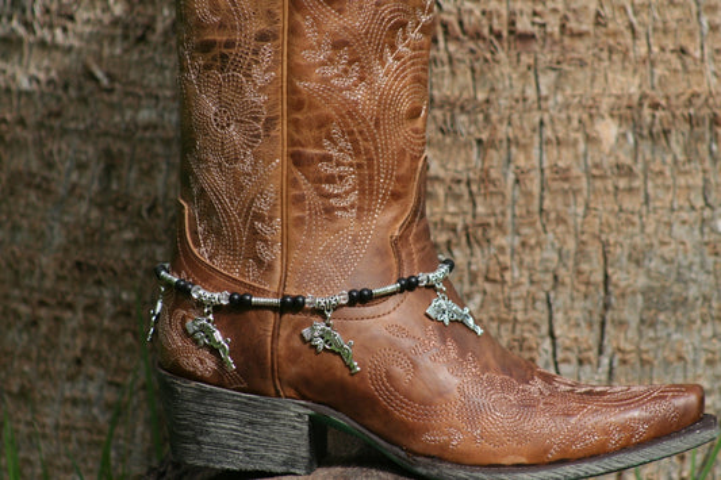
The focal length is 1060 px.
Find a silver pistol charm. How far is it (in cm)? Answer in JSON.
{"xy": [210, 337], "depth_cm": 54.3}
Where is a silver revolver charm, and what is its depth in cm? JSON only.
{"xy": [451, 313], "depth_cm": 54.8}
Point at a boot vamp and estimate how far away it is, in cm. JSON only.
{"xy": [468, 392], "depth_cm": 53.8}
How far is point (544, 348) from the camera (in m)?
0.707
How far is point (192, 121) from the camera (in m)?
0.546
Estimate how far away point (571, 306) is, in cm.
70.2
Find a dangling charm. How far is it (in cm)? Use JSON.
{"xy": [330, 338], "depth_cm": 53.3}
